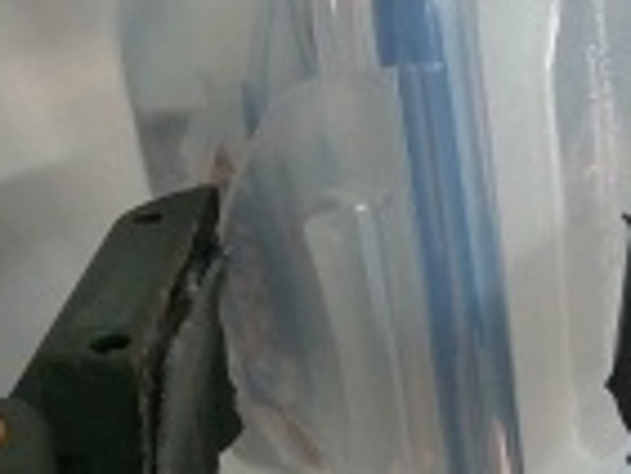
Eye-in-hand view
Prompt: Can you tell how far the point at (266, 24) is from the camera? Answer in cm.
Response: 9.4 centimeters

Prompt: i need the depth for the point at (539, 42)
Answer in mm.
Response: 91 millimeters

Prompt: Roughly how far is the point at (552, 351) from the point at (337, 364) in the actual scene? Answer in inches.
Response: 0.8 inches

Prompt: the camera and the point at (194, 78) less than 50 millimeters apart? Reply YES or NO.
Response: NO

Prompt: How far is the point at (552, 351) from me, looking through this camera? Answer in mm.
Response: 95 millimeters

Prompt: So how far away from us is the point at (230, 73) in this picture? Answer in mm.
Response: 101 millimeters

